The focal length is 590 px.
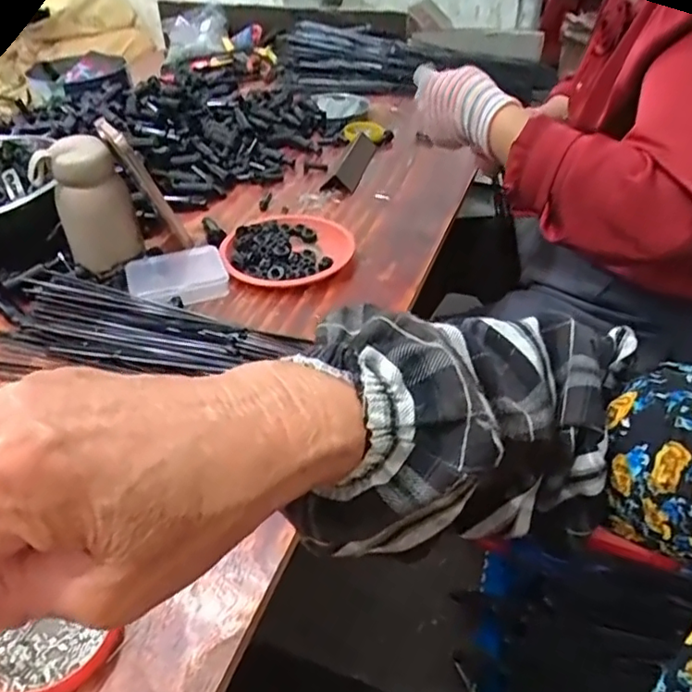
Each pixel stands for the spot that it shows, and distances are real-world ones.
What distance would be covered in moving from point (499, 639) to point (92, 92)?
1.197 m

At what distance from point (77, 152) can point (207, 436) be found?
1.797 feet

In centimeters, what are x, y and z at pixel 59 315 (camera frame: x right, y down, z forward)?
(-29.0, -3.1, 59.5)

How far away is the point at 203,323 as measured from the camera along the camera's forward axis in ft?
1.890

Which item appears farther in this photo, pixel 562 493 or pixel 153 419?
pixel 562 493

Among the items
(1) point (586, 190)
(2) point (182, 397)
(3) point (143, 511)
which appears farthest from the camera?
(1) point (586, 190)

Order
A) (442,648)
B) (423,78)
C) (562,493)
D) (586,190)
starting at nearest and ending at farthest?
(562,493)
(586,190)
(423,78)
(442,648)

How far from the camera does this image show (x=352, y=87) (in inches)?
46.74

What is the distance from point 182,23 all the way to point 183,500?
1580 mm

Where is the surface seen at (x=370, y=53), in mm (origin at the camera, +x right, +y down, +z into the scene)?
(52, -622, 1250)

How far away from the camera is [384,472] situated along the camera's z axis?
220 millimetres

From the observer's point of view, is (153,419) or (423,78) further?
(423,78)

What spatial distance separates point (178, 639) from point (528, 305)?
68.8 cm

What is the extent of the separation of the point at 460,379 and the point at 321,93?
1.079 meters

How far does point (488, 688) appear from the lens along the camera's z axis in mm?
1050

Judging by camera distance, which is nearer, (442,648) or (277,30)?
(442,648)

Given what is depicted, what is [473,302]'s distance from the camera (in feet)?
3.858

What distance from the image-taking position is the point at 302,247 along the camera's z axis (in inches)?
28.10

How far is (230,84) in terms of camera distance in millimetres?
1190

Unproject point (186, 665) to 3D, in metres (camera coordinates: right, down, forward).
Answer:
(-0.095, 0.190, 0.349)

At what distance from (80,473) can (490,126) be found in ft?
1.819

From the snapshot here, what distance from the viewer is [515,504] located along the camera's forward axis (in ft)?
0.899

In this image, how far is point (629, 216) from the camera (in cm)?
52.4
